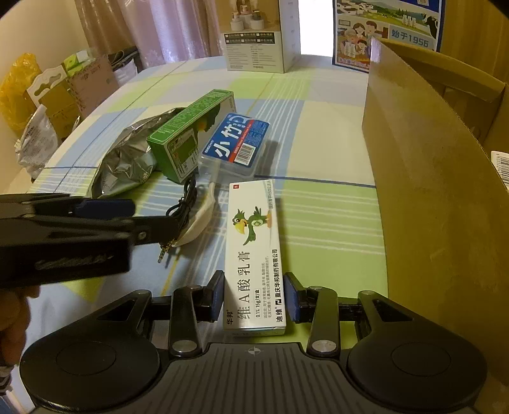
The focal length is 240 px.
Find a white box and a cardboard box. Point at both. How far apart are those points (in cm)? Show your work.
White box: pixel (253, 309), depth ≈ 12.0 cm
Cardboard box: pixel (260, 32), depth ≈ 34.7 cm
Gap in the image plane ≈ 40.2 cm
Depth gap = 34.7 - 12.0 = 22.7 cm
Distance = sqrt(gap in the image plane^2 + depth gap^2) = sqrt(40.2^2 + 22.7^2) = 46.2 cm
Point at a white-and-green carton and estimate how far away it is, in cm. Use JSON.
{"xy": [175, 144], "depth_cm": 22.3}
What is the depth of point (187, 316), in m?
0.073
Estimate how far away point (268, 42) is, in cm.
36.1
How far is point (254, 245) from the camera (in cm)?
14.9
